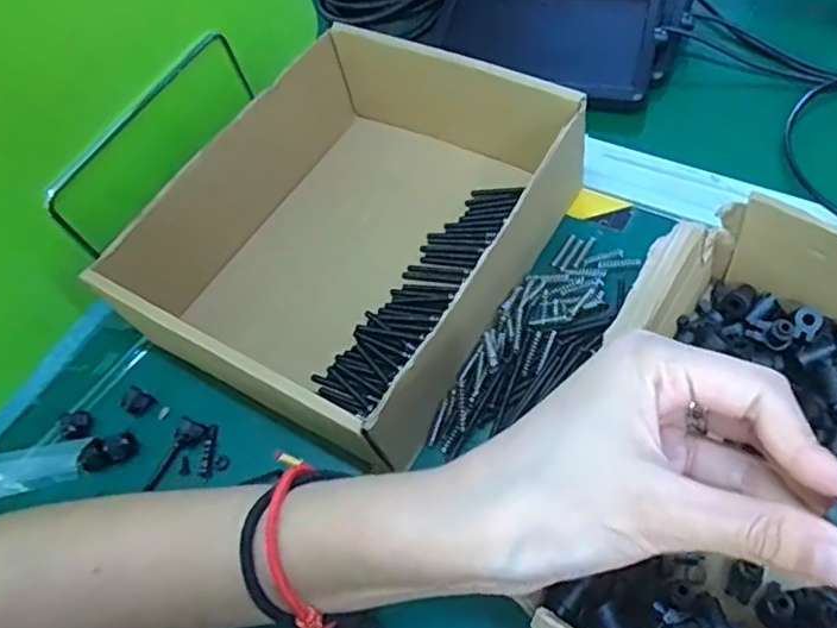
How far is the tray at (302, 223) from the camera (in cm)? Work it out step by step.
Opposite edges: (452, 54), (245, 395)
Physical span ≈ 22.1 cm
Apparent span = √((452 − 245)² + (395 − 54)²) = 399 px
Focal length ≈ 670 px
Depth = focal length × physical span ÷ apparent span = 670 × 22.1 ÷ 399 = 37.1 cm
